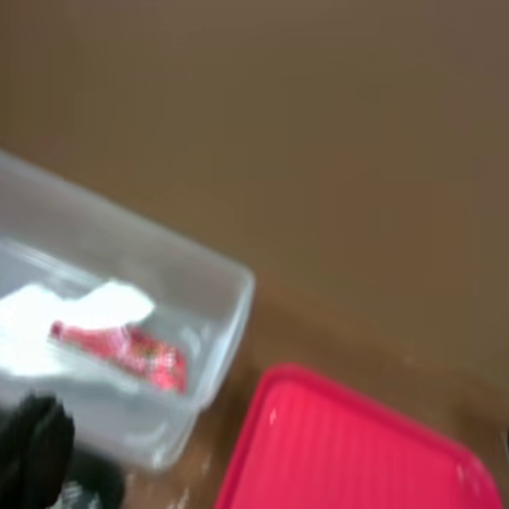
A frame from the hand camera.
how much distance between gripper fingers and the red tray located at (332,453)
0.414 m
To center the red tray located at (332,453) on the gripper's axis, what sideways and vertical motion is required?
right 0.044 m, down 0.317 m
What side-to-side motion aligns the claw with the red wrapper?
left 0.134 m
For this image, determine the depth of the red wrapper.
0.448 m
